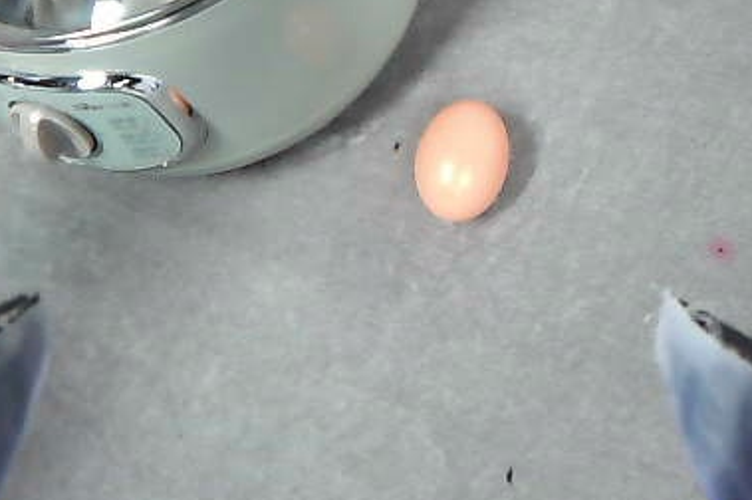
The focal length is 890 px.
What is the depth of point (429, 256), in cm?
41.8
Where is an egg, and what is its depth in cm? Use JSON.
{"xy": [465, 147], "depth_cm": 39.9}
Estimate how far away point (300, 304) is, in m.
0.422
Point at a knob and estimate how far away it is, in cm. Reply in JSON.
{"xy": [50, 137], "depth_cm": 39.7}
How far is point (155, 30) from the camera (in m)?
0.347
